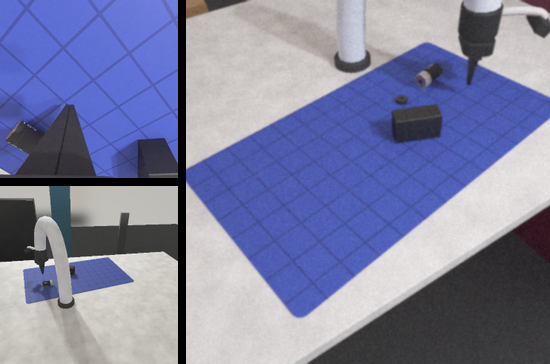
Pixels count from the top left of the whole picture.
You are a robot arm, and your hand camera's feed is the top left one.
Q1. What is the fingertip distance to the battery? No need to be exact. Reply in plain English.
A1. My estimate: 9 cm.

